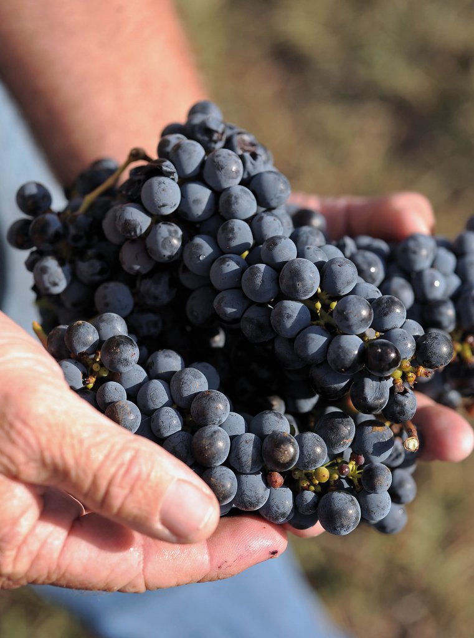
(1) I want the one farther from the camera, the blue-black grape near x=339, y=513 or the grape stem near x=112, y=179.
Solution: The grape stem
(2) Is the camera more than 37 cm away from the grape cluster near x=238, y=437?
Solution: No
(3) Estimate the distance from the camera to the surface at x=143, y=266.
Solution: 27.9 cm
